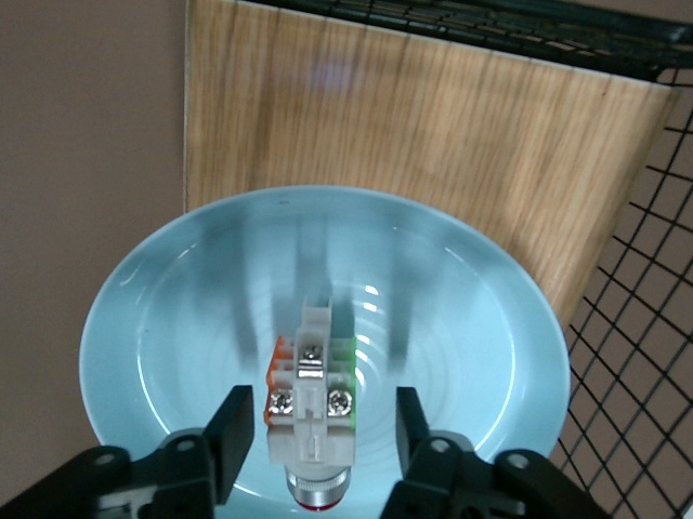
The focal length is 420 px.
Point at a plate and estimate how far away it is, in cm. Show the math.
Location: (448, 319)
Opposite edges: (80, 352), (565, 352)
Apparent size = 565 - 80 = 485 px
Real size ≈ 17.2 cm
Depth = focal length * real size / apparent size = 420 * 17.2 / 485 = 14.9 cm
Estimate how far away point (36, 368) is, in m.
0.382
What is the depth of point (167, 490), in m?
0.089
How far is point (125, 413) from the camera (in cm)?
17.1
